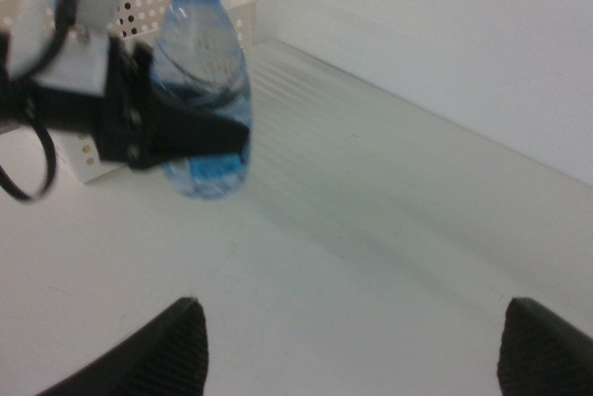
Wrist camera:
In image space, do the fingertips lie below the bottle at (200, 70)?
yes
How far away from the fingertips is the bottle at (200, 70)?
23.2 cm
